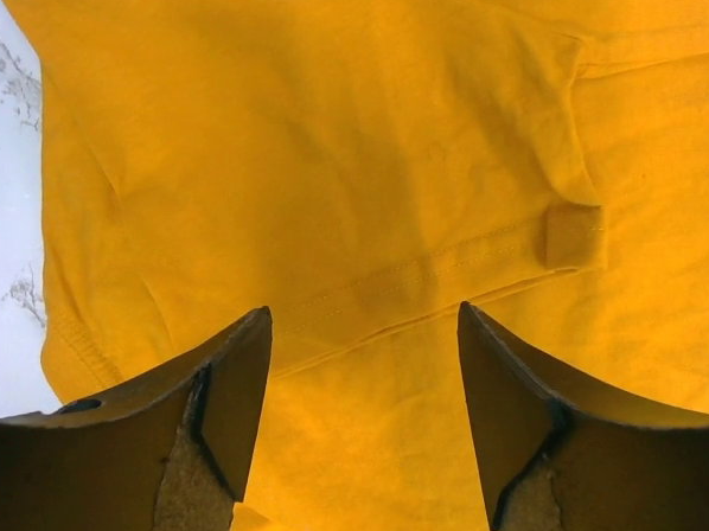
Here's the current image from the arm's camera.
Query: How far away does point column 339, row 377 sit from the point where this was shot (cm)?
Result: roughly 18.9 cm
Query: Can you tell how far point column 630, row 126 is from the camera (cm)?
Result: roughly 16.1 cm
Query: So how far away from us is point column 506, row 165 in this picture (cm)?
Result: roughly 16.8 cm
Query: I'd like the distance from the camera to point column 559, row 48. (Unit: cm)
Result: roughly 15.5 cm
Query: Please compute the straight-line distance between point column 506, row 165 and point column 630, row 126. (Unit: cm)
Result: roughly 4.5 cm
